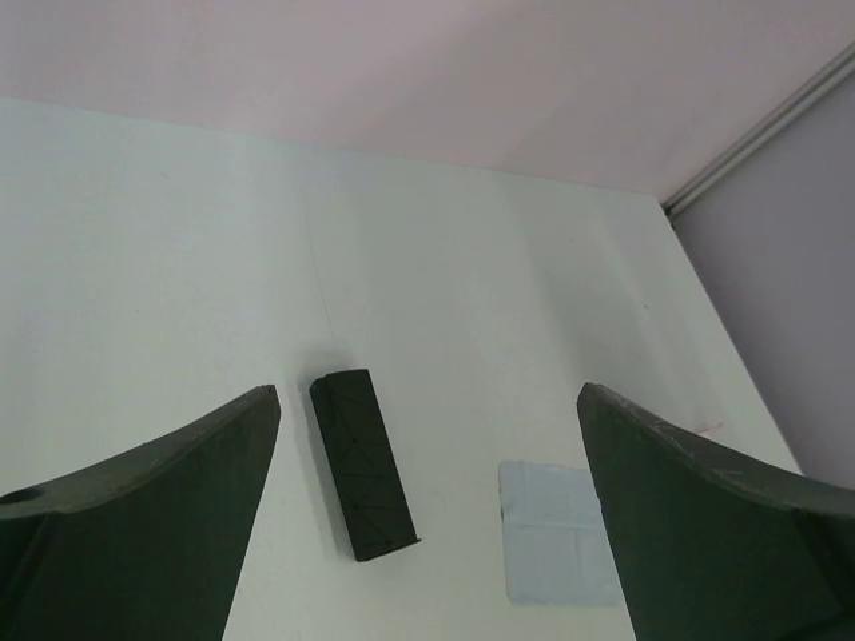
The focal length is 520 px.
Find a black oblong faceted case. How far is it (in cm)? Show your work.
Position in the image: (357, 446)
Endpoints: (335, 372), (388, 551)
Size in pixels = sqrt((388 - 335)**2 + (551 - 372)**2) = 187 px
Real size ~ 16.1 cm
Distance = focal length * real size / size in pixels = 520 * 16.1 / 187 = 44.8 cm
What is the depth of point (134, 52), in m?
0.495
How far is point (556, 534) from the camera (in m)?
0.533
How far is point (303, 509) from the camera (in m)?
0.440
